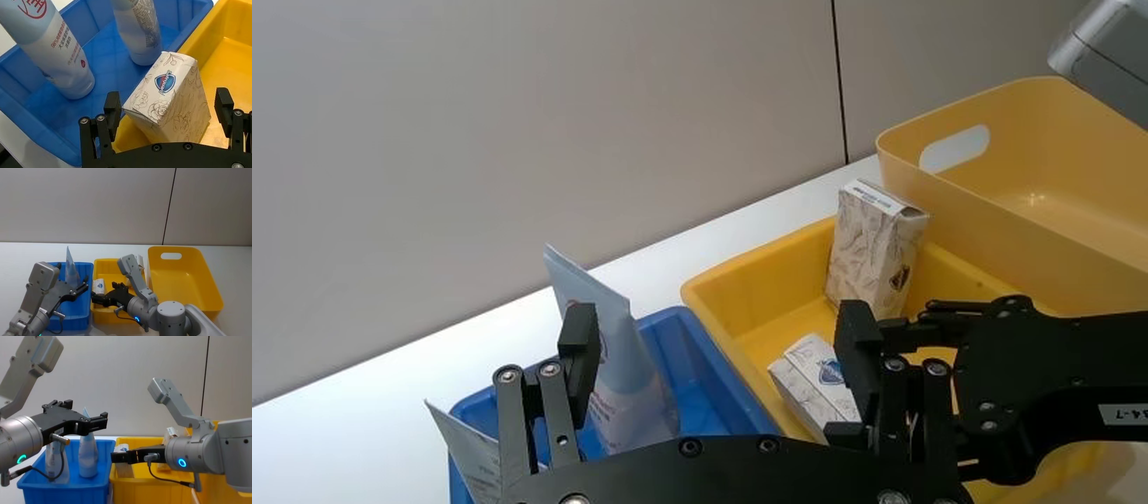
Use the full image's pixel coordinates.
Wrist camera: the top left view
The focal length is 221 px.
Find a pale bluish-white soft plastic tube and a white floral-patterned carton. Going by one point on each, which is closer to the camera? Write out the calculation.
Pale bluish-white soft plastic tube: pixel (38, 25), depth ≈ 20.0 cm
White floral-patterned carton: pixel (169, 103), depth ≈ 14.4 cm
Comparison: 14.4 < 20.0
Answer: white floral-patterned carton
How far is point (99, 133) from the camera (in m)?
0.14
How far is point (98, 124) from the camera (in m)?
0.15
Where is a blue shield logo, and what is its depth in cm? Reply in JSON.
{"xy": [166, 83], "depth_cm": 16.0}
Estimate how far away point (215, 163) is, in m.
0.11
